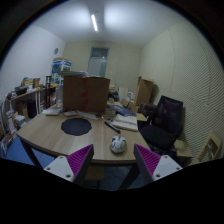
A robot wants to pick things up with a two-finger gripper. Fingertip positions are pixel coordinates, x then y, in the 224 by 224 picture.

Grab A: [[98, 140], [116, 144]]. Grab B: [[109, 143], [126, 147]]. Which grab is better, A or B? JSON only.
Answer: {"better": "B", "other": "finger_hits_object"}

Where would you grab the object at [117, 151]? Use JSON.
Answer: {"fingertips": [[108, 143], [126, 147]]}

